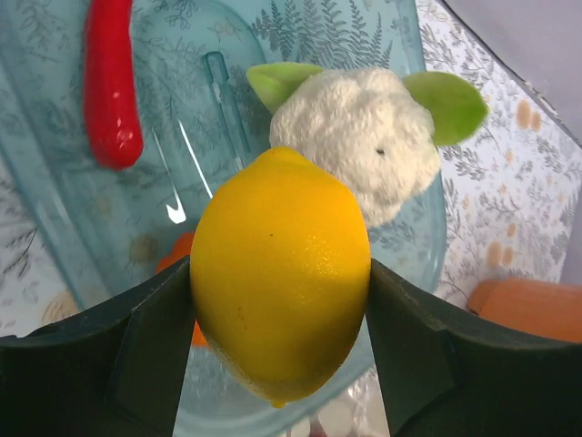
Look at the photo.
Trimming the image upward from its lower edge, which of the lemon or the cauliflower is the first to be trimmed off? The lemon
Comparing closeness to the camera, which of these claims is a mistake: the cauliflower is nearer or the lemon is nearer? The cauliflower is nearer
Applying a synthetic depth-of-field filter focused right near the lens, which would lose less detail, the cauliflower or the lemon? The lemon
